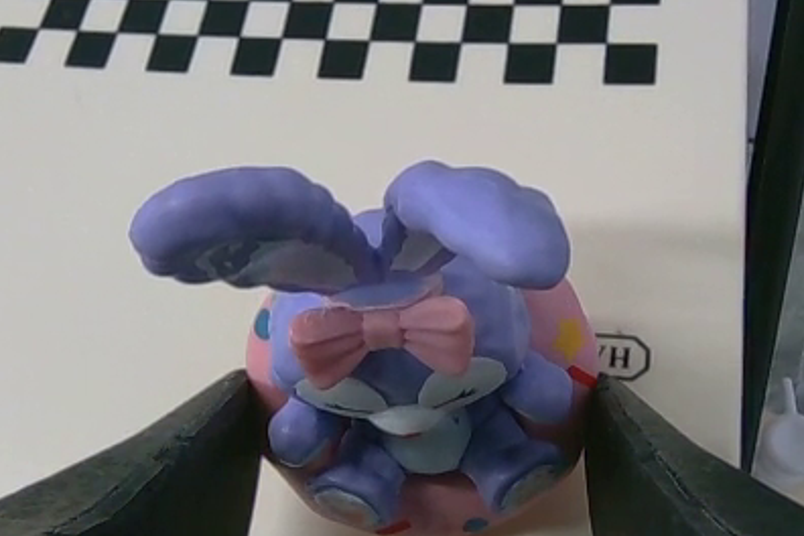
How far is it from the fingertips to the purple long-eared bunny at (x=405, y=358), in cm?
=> 3.8
